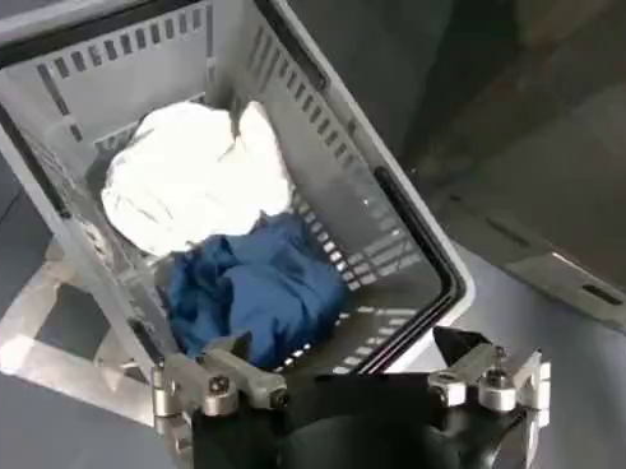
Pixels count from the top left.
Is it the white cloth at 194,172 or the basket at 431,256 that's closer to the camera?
basket

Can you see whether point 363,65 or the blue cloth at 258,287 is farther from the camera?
point 363,65

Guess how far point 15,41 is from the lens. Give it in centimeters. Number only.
38.2

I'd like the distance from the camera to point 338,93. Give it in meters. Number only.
0.435

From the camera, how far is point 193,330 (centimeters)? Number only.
47.8

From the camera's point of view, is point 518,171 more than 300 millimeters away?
yes

